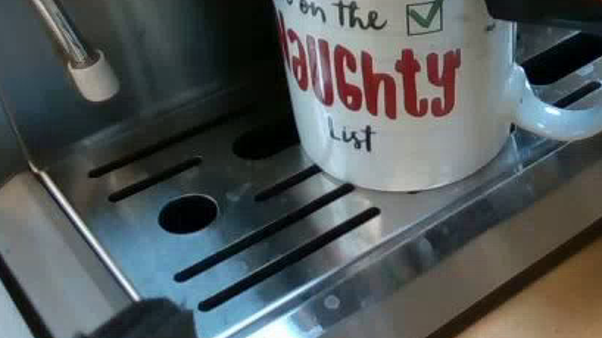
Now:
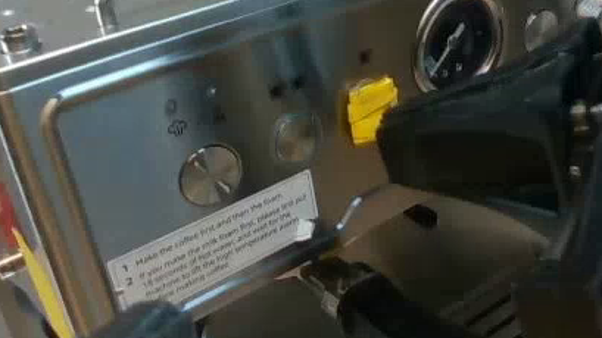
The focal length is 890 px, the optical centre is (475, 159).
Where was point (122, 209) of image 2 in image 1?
out of view
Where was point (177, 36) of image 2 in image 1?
out of view
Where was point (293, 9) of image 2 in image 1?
out of view
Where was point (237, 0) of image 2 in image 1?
out of view
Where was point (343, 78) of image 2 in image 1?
out of view
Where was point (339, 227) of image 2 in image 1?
out of view
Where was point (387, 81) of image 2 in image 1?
out of view
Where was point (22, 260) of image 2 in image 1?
out of view
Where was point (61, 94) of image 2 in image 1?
out of view
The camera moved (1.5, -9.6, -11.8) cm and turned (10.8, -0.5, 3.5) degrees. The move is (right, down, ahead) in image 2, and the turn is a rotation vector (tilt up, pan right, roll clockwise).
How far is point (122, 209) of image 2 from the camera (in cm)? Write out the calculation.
Match in image 1: out of view, so can't triangulate
Depth: about 25.0 cm
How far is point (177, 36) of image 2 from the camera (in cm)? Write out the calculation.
Match in image 1: out of view, so can't triangulate
Depth: about 24.6 cm
